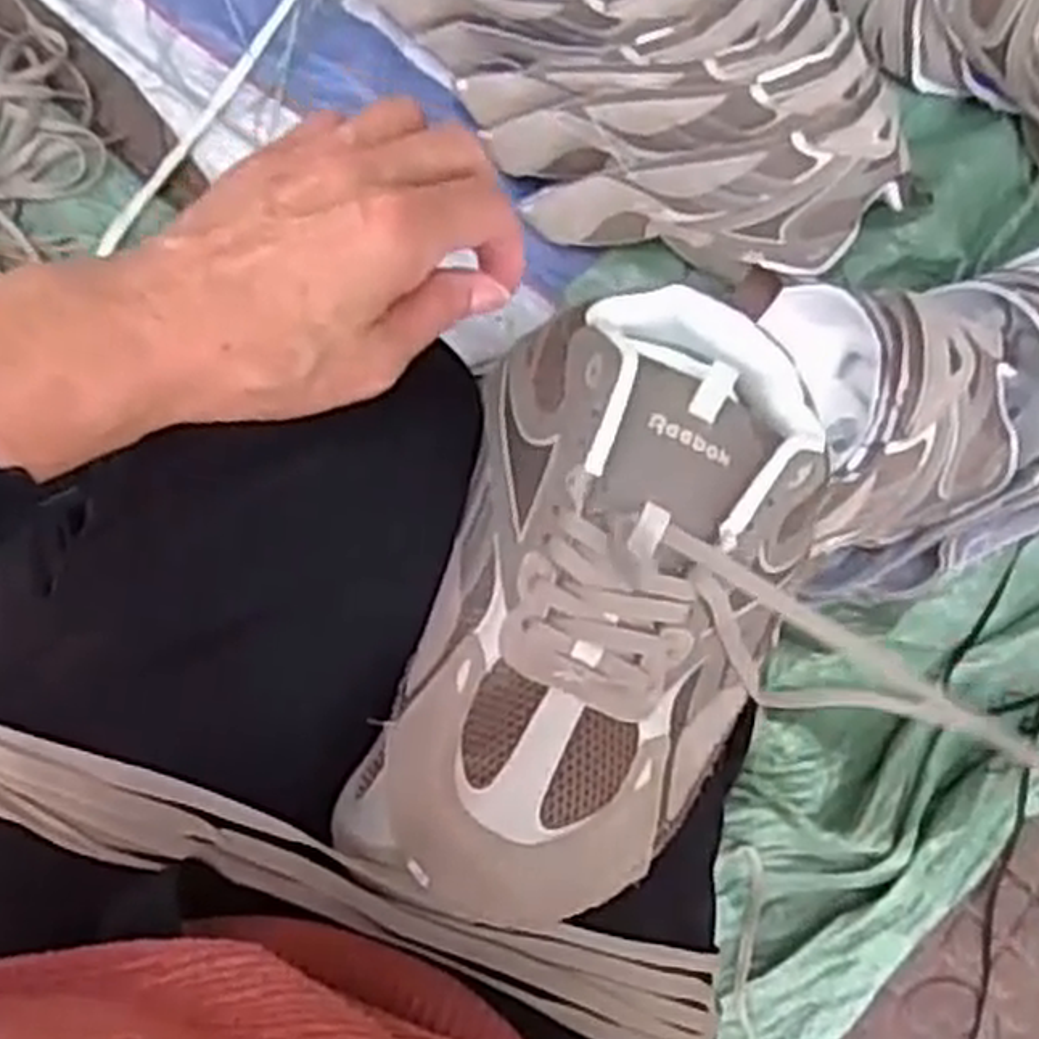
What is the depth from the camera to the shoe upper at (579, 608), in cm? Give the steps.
Opposite edges: (697, 289), (477, 920)
Actual span parallel to the image plane ≈ 25.3 cm
Span in pixels = √((697 - 477)² + (920 - 289)²) = 668 px
Focal length ≈ 1190 px
Distance from the camera = focal length × actual span / span in pixels = 1190 × 25.3 / 668 = 45.1 cm
